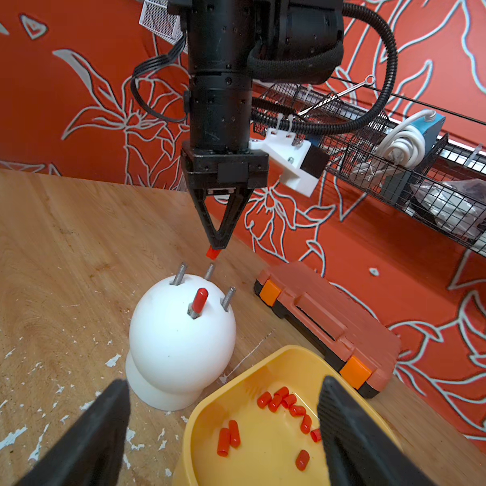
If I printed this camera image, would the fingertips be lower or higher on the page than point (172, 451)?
higher

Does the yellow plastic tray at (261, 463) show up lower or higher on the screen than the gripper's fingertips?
lower

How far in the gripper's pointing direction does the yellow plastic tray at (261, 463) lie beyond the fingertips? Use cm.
about 9.6 cm

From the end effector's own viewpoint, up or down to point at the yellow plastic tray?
down

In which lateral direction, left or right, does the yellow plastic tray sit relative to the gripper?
right

